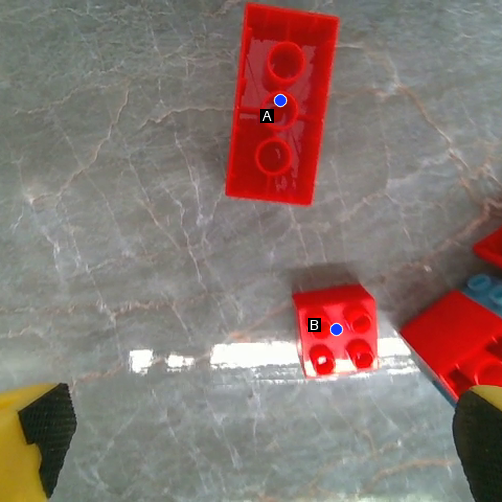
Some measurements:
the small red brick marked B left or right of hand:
right
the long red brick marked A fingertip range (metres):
0.101
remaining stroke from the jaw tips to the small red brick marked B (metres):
0.067
